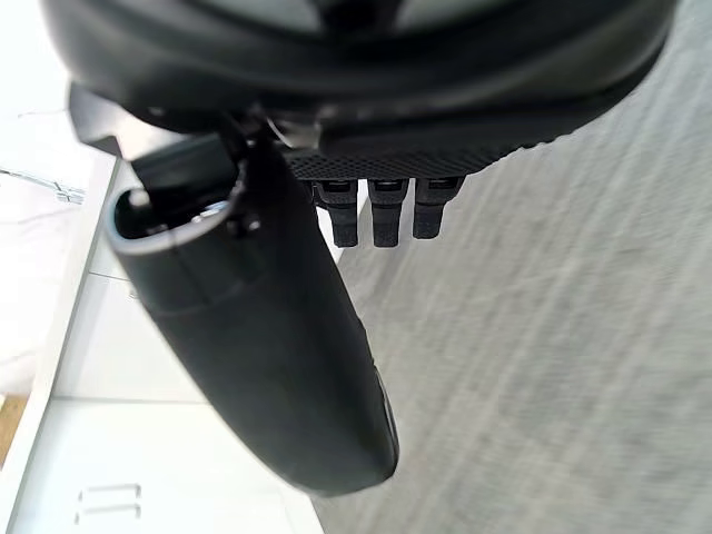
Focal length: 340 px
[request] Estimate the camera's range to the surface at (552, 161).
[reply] approximately 716 millimeters
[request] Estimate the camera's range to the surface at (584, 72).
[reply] approximately 51 millimeters
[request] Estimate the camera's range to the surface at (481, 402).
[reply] approximately 715 millimeters
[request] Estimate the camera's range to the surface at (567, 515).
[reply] approximately 560 millimeters
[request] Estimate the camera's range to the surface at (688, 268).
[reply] approximately 517 millimeters
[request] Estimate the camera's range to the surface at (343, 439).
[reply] approximately 67 millimeters
